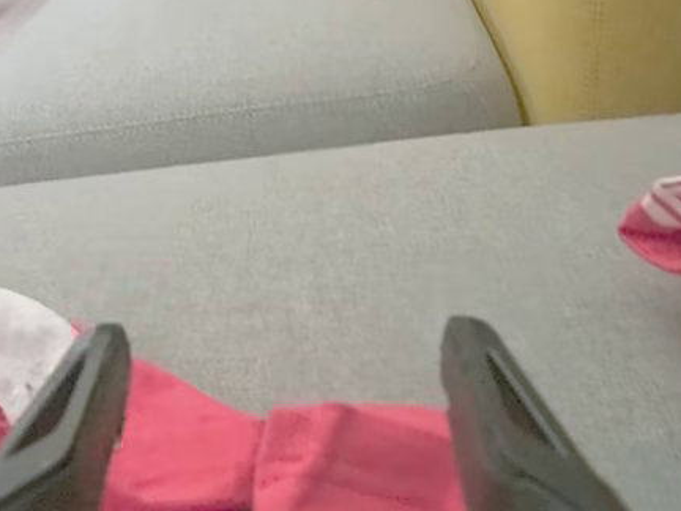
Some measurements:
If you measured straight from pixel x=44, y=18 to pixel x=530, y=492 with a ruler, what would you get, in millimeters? 979 millimeters
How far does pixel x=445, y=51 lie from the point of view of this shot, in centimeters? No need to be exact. 70 centimeters
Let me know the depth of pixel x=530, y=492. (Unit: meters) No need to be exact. 0.08 meters
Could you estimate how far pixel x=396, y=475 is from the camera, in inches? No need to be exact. 7 inches
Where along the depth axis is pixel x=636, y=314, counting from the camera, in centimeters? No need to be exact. 30 centimeters
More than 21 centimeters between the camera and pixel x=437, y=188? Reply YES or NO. YES
